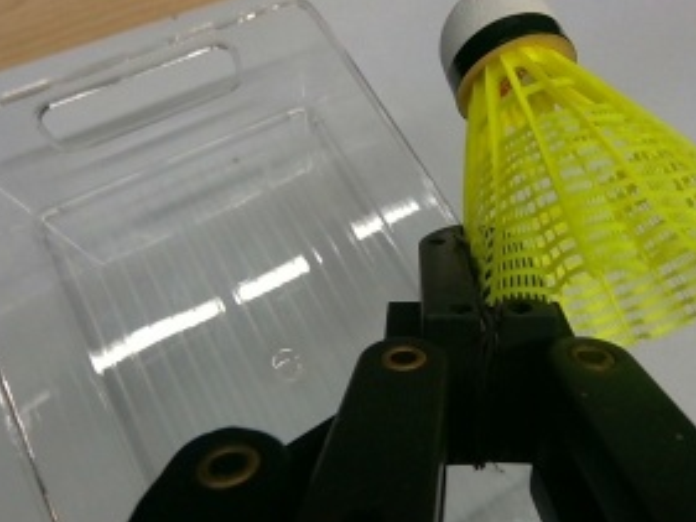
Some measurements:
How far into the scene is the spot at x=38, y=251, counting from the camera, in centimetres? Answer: 27.7
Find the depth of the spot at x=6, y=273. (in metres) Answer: 0.273
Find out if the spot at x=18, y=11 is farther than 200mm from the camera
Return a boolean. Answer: True
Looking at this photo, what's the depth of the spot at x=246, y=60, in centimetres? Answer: 31.5
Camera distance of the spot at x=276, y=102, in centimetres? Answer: 30.6
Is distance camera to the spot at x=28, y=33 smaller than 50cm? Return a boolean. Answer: True
